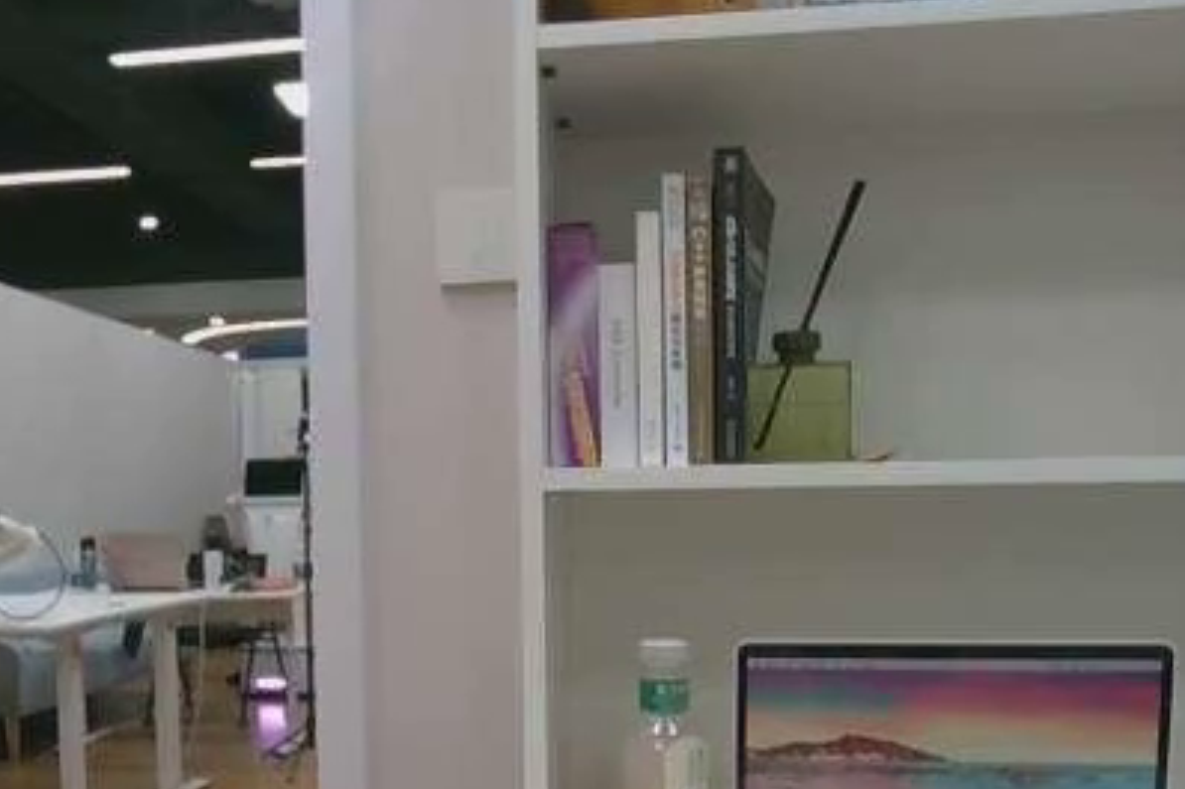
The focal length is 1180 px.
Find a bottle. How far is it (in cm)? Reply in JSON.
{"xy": [665, 766], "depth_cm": 92.9}
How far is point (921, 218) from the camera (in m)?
1.096
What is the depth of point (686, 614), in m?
1.154
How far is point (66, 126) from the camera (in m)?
6.239
